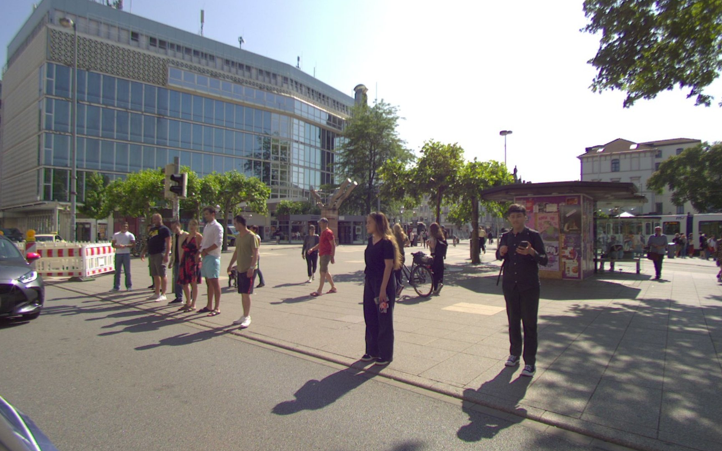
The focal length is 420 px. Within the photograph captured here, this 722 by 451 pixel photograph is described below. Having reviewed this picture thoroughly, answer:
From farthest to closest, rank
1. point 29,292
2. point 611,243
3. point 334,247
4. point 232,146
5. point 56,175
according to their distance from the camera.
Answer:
point 232,146 > point 56,175 > point 611,243 > point 334,247 > point 29,292

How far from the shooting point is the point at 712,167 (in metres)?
49.8

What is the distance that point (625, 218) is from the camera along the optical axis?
2977 centimetres

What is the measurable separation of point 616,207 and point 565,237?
21.7ft

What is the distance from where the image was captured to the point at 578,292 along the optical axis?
10177mm

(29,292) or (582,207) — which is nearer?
(29,292)

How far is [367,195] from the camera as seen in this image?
62.7 m

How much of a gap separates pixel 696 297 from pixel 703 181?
52.5m

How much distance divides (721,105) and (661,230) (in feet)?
15.2

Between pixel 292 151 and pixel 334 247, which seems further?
pixel 292 151

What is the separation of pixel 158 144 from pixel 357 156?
28.4m

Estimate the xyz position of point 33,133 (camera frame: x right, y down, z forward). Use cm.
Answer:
(-4205, -1147, 5255)

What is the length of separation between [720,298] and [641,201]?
685 centimetres

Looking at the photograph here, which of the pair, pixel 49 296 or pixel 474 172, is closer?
pixel 49 296

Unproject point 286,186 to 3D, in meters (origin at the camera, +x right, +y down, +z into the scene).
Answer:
(-12.85, -6.61, 71.64)

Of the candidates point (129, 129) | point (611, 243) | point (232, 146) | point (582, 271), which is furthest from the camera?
point (232, 146)

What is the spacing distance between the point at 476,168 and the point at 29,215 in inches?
2523

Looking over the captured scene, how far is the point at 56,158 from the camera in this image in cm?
5034

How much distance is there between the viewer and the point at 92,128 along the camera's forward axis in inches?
2087

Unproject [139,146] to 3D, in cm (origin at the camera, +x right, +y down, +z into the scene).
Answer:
(-3032, -1044, 5618)

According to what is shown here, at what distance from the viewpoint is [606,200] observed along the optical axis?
14.8m

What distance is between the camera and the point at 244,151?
220ft

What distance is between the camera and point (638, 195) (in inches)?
514
